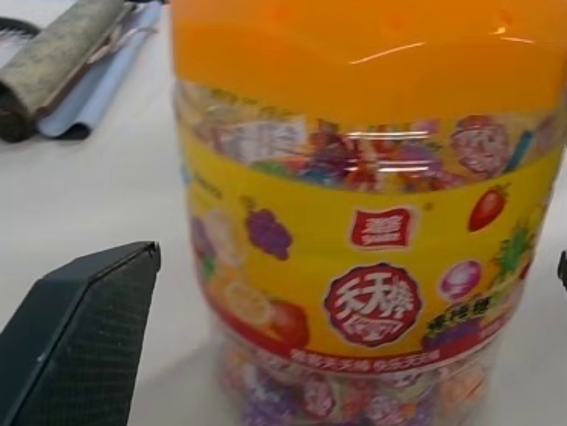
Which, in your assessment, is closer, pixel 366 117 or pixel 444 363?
pixel 366 117

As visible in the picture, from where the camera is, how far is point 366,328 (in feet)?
0.483

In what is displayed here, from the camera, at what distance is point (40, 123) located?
434mm

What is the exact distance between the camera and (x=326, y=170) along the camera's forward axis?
0.123 metres

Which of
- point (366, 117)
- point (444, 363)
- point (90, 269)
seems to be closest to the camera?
point (90, 269)

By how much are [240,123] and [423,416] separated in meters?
0.113

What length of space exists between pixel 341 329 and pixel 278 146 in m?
0.052

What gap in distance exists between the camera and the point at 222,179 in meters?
0.139

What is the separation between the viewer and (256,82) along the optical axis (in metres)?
0.120

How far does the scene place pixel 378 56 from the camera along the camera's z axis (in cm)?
10.9

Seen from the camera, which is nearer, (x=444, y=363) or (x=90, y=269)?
(x=90, y=269)

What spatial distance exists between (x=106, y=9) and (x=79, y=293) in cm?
52.9

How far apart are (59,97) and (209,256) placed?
1.113 ft

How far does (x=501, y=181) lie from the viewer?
4.93 inches

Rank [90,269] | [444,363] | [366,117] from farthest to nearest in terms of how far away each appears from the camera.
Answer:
[444,363], [366,117], [90,269]

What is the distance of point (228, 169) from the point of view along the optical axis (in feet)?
0.447

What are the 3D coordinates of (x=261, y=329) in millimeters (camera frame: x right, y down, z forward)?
(-6, 33, 166)

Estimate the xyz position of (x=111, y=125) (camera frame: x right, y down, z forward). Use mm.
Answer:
(-126, -64, 447)

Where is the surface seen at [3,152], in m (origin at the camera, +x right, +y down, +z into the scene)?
(-0.191, -0.041, 0.418)

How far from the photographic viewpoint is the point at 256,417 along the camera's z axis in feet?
0.658

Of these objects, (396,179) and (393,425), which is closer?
(396,179)

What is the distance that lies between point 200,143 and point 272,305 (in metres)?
0.046

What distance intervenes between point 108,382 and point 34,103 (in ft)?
1.262
